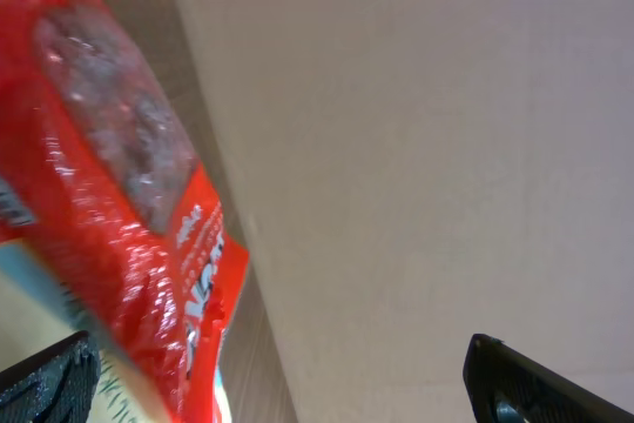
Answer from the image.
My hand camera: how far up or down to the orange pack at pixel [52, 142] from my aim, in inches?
up 1.7 inches
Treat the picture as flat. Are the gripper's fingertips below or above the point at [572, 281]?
below
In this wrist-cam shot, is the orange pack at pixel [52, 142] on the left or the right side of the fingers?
left
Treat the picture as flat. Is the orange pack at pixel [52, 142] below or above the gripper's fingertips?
above
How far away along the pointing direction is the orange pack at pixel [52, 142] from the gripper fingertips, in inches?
1.6 inches
